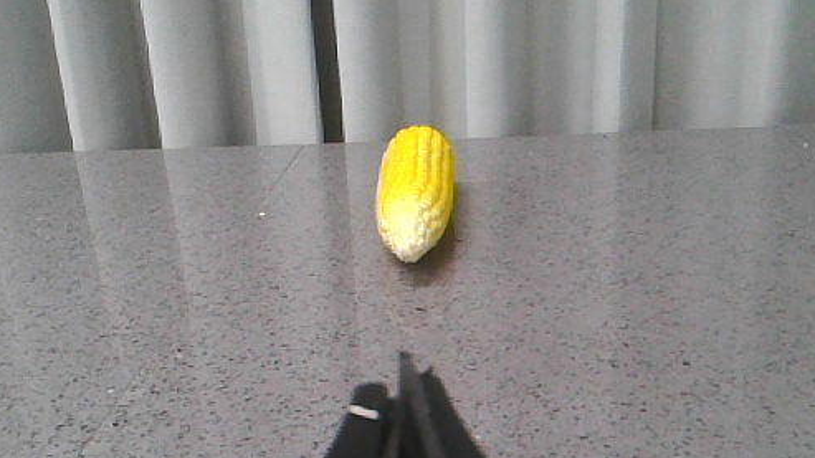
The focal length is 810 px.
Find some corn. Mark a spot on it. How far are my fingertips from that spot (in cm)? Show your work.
Where the fingertips would meet: at (407, 442), depth ≈ 11.7 cm
Corn: at (415, 192), depth ≈ 46.0 cm
Ahead = object depth - fingertip depth = 46.0 - 11.7 = 34.3 cm
Right of the fingertips ≈ 1.4 cm
Down from the fingertips ≈ -4.7 cm
Total distance = √(ahead² + right² + down²) = √(34.3² + 1.4² + (-4.7)²) = 34.6 cm
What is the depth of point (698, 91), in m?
0.732
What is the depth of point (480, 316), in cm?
39.6
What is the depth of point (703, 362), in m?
0.343
